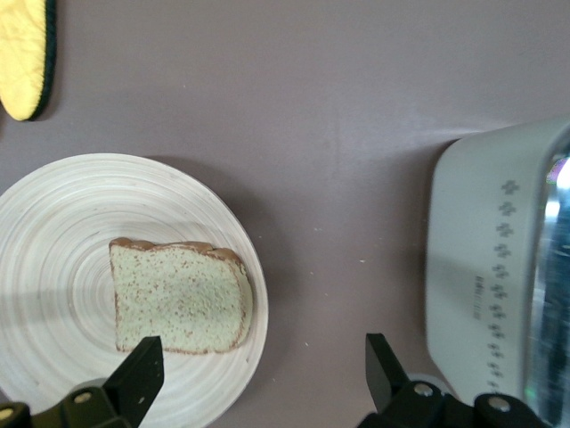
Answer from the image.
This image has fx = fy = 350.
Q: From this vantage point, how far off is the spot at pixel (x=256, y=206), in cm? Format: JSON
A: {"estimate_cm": 36}
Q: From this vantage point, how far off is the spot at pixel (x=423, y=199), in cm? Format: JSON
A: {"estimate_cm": 35}
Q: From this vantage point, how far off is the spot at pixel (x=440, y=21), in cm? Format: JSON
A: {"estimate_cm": 33}
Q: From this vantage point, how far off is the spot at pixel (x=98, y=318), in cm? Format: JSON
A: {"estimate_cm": 38}
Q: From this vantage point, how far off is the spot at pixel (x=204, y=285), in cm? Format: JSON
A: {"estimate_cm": 33}
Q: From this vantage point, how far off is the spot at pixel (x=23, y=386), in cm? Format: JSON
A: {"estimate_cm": 36}
